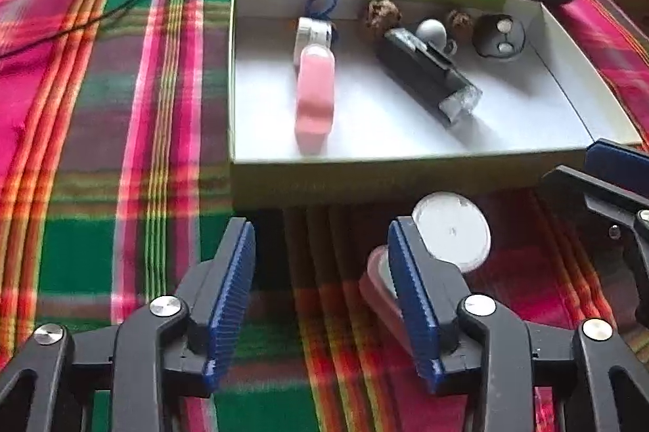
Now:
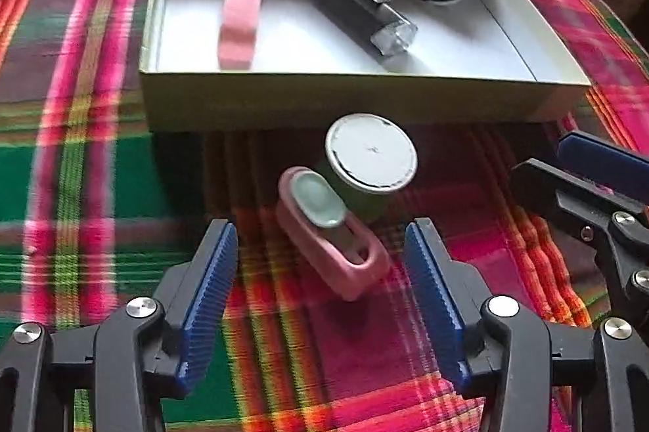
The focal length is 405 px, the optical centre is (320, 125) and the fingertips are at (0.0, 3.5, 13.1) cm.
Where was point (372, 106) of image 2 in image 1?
[449, 182]
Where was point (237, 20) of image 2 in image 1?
[314, 95]
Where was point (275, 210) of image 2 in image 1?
[359, 285]
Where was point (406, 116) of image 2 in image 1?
[479, 186]
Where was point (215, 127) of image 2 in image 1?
[298, 203]
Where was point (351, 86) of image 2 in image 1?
[431, 168]
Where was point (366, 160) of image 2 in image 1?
[446, 241]
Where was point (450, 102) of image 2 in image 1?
[519, 172]
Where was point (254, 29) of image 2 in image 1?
[331, 103]
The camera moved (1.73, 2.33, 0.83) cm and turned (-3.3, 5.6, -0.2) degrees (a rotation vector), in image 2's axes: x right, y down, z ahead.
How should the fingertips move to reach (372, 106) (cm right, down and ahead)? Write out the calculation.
In image 1: (449, 182)
Lens distortion: small
Corrected for the turn = (449, 182) rotated by (3.3, -5.6, 0.2) degrees = (406, 158)
Shift in y = 158 - 106 = 52 px
Pixels from centre = 158 - 125 = 33 px
Depth = (focal length × move down - pixels from centre × move ahead) / shift = (405 × 2.33 - 33 × 0.83) / 52 = (943.65 - 27.39) / 52 = 916.26 / 52 = 17.6 cm
Right of the camera = (x - centre x) × depth / focal length = (372 - 320) × 17.6 / 405 = 2.3 cm
Down from the camera = (y - centre y) × depth / focal length = (106 - 125) × 17.6 / 405 = -0.8 cm
From the fingertips = (right, down, depth) - fingertips = (2.3, -0.8, 17.6) - (0.0, 3.5, 13.1) = (2.3, -4.3, 4.5) cm
Between the fingers? no
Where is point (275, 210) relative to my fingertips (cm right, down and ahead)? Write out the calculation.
In image 1: (359, 285)
Lens distortion: too large to triangulate
Depth by eye ≈ 15.6 cm
Right of the camera = (x - centre x) × depth / focal length = (275 - 320) × 15.6 / 405 = -1.7 cm
Down from the camera = (y - centre y) × depth / focal length = (210 - 125) × 15.6 / 405 = 3.3 cm
From the fingertips = (right, down, depth) - fingertips = (-1.7, 3.3, 15.6) - (0.0, 3.5, 13.1) = (-1.7, -0.2, 2.5) cm
Between the fingers? no
